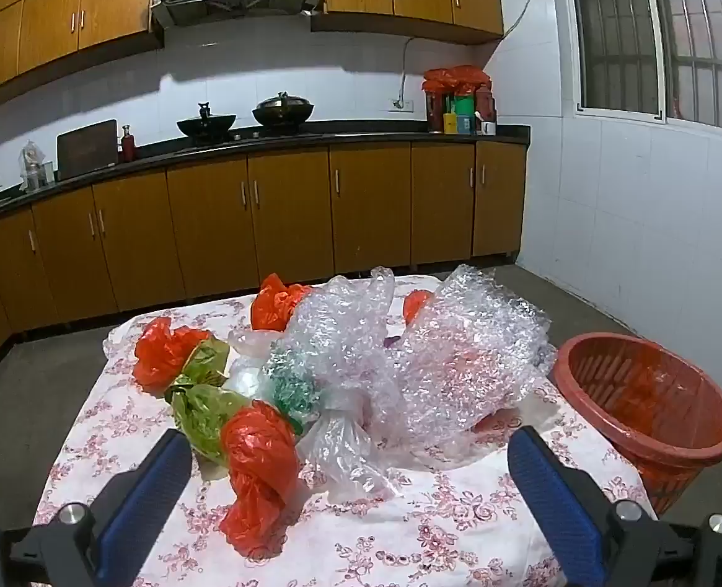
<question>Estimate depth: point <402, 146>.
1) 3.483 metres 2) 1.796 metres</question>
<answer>2)</answer>
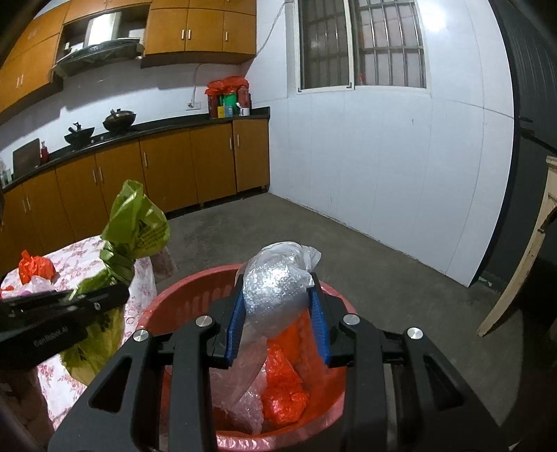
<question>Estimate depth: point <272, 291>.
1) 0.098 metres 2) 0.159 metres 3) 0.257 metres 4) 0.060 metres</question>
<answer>1)</answer>
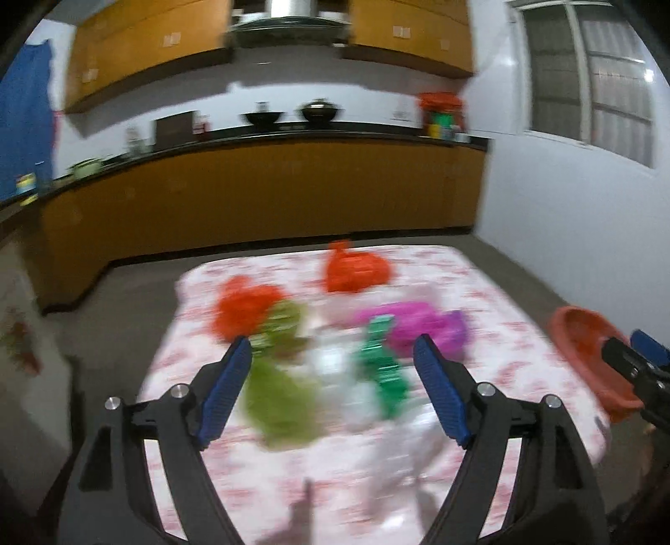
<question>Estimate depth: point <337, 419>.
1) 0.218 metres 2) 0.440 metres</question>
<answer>1)</answer>
